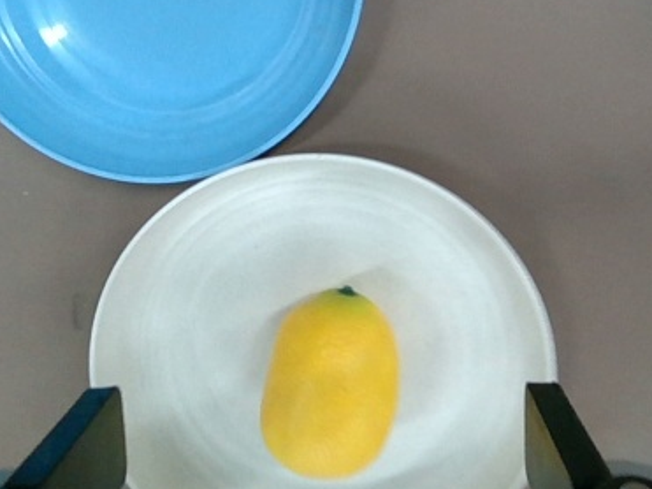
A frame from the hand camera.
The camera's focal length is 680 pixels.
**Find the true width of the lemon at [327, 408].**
Approx. 5.9 cm

